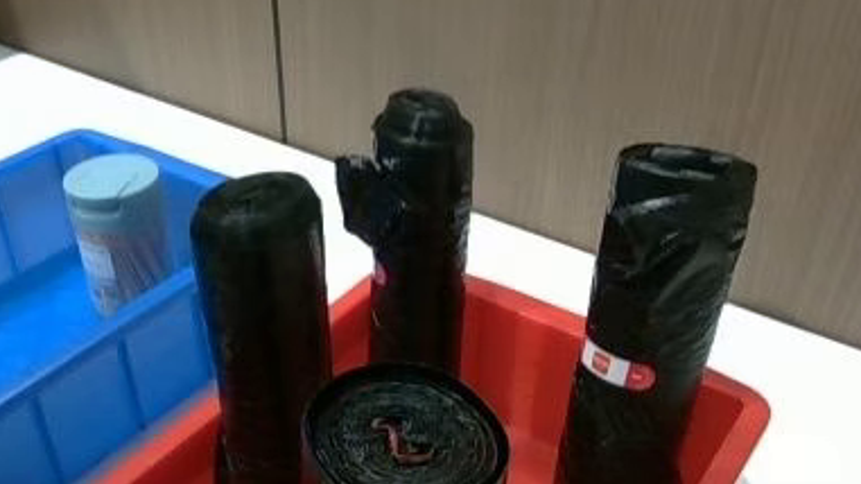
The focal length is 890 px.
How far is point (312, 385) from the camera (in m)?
0.30
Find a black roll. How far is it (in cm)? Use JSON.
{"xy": [674, 227], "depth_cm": 28.4}
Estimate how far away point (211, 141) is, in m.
0.69
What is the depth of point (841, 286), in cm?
47.0
